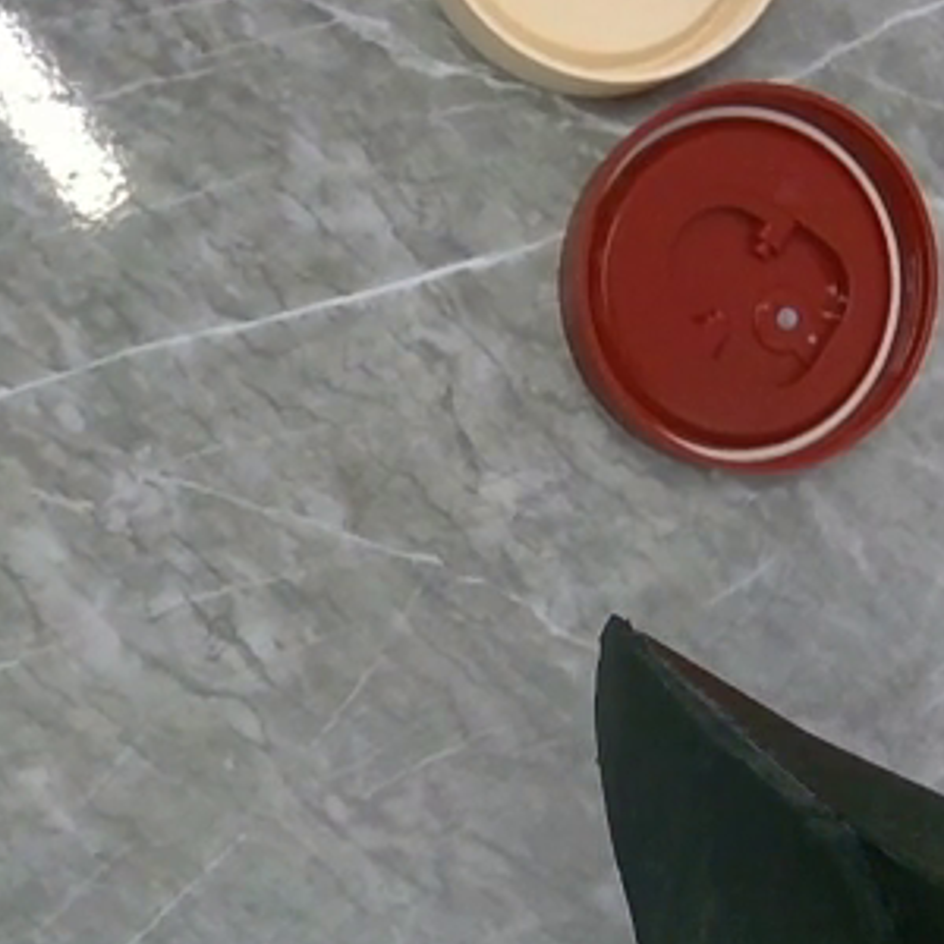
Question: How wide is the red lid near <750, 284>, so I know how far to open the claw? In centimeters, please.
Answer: 12.1 cm.

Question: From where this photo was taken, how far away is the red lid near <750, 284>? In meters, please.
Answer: 0.385 m.

